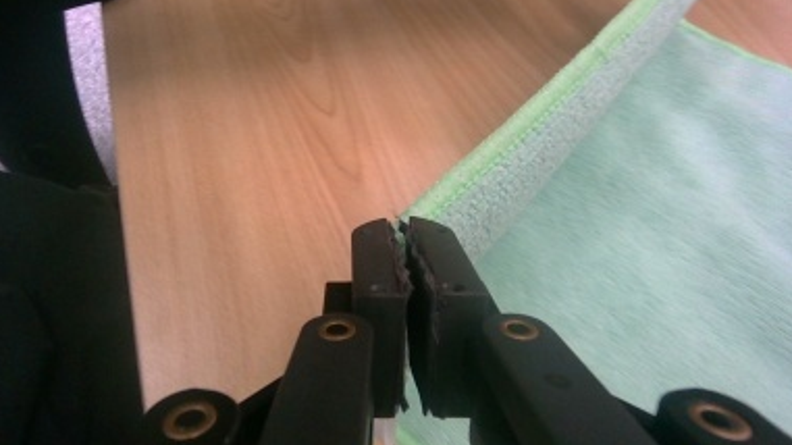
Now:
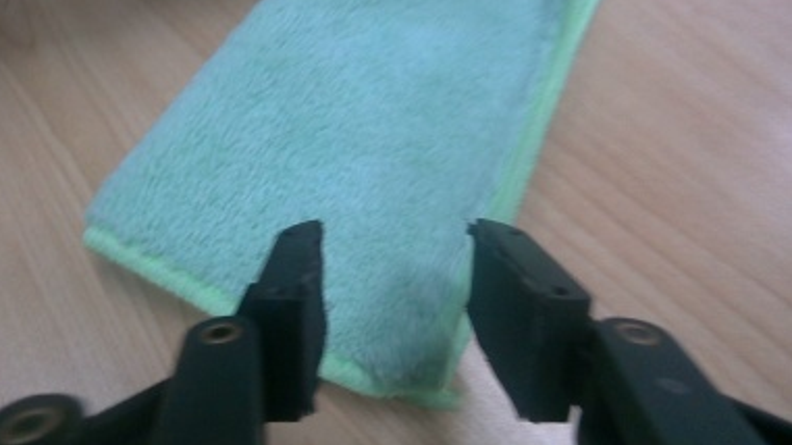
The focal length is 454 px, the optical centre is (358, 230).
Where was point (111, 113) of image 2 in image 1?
hidden
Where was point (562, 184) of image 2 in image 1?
out of view
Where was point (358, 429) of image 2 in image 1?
out of view
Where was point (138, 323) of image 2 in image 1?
out of view
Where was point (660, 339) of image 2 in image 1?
on the gripper
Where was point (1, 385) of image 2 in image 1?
out of view
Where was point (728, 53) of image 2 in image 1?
out of view
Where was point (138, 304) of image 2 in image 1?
out of view
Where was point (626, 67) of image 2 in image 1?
out of view
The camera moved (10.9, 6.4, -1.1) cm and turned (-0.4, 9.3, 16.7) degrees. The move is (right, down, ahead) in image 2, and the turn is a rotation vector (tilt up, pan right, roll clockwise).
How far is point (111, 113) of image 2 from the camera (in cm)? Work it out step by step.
Match in image 1: hidden, so can't triangulate
Depth ≈ 18.1 cm
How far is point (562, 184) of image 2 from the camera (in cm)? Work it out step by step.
Match in image 1: out of view, so can't triangulate
Depth ≈ 15.7 cm
